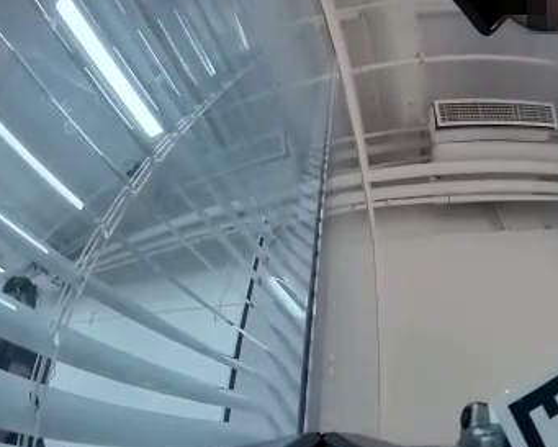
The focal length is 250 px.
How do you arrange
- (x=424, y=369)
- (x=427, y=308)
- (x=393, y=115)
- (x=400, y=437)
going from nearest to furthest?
1. (x=400, y=437)
2. (x=424, y=369)
3. (x=427, y=308)
4. (x=393, y=115)

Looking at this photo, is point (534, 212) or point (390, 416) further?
point (534, 212)

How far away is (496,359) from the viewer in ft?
3.090

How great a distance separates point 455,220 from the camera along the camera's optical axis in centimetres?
173.0

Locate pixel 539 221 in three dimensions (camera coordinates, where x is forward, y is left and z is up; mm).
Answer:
(1465, -2117, 191)

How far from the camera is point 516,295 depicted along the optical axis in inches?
45.17

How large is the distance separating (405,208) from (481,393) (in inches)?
59.85

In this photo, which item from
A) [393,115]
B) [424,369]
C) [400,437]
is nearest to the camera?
[400,437]

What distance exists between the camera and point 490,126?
1.349m

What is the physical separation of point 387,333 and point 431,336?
0.900ft

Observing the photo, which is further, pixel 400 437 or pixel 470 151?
pixel 470 151

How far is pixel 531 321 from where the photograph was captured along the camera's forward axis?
3.273 feet

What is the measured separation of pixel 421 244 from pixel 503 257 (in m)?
0.624

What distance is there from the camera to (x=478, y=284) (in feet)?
4.257

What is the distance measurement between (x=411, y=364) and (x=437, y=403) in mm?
271

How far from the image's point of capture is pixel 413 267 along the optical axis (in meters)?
1.548

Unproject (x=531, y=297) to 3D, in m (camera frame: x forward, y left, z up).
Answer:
(1.099, -1.653, -0.358)

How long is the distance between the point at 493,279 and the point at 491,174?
757mm

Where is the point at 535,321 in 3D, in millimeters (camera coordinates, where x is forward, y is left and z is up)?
(984, -1611, -490)

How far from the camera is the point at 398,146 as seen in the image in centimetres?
186.8

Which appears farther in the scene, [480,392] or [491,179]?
[491,179]

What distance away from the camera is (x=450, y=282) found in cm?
137.5

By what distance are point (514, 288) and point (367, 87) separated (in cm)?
182.7
